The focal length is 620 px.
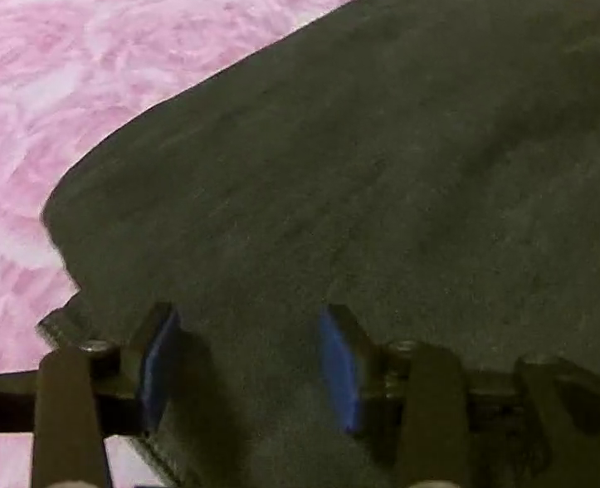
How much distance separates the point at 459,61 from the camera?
0.226 metres

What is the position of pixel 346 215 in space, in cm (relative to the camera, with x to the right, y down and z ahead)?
(1.4, -0.8, 18.2)

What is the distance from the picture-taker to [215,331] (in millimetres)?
164

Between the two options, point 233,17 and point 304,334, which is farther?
point 233,17

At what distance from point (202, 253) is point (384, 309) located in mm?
56

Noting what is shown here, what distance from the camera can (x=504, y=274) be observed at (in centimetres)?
16.5

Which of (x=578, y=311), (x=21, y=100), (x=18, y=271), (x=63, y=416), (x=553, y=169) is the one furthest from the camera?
(x=21, y=100)

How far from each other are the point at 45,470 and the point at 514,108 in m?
0.196

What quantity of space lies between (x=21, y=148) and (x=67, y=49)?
0.102m

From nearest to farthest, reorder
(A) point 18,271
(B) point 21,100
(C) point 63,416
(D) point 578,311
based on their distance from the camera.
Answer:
(C) point 63,416
(D) point 578,311
(A) point 18,271
(B) point 21,100

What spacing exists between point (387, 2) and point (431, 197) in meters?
0.121

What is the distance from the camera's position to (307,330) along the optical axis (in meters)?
0.162

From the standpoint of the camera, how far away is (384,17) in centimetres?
24.8

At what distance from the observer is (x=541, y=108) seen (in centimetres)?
21.0

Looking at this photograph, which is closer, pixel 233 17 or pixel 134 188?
pixel 134 188

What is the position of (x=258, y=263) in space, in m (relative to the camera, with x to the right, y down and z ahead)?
(-0.012, 0.006, 0.175)

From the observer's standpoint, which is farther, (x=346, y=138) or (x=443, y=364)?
(x=346, y=138)

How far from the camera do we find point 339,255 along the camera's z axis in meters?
0.174

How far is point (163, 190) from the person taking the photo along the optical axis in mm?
197

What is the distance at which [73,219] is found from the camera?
20.0 cm

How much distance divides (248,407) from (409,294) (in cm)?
5.3

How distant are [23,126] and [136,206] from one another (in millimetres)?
187

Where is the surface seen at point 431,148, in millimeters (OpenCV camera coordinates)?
(44, -31, 197)
